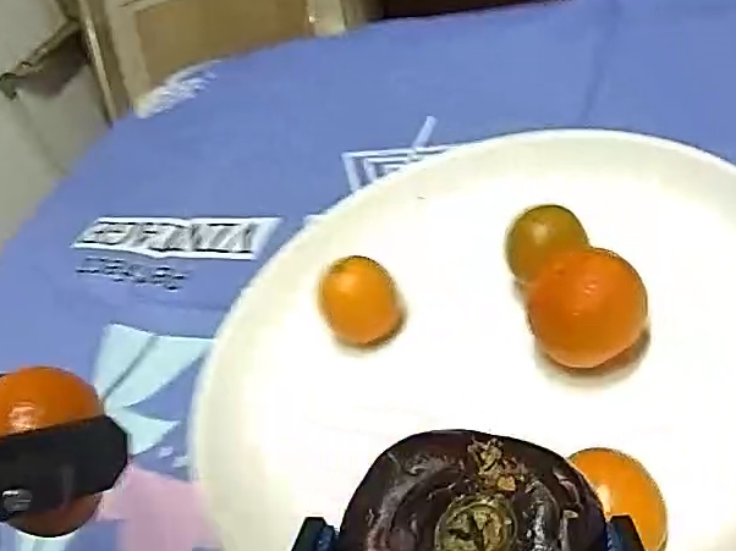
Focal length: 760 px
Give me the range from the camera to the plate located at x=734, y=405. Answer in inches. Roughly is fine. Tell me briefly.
Its depth is about 10 inches.
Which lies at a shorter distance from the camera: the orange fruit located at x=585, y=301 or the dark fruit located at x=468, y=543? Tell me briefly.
The dark fruit is nearer.
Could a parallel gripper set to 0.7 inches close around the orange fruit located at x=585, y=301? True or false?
false
